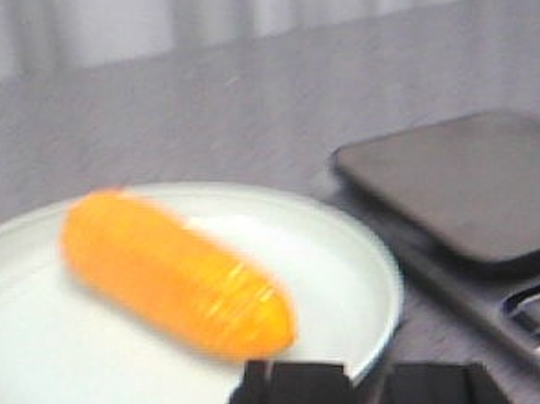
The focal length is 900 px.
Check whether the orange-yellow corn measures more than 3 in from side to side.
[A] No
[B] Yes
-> A
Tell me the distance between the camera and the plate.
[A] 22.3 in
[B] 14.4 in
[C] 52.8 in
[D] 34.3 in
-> B
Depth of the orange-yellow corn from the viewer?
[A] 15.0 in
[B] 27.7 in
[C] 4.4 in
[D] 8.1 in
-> A
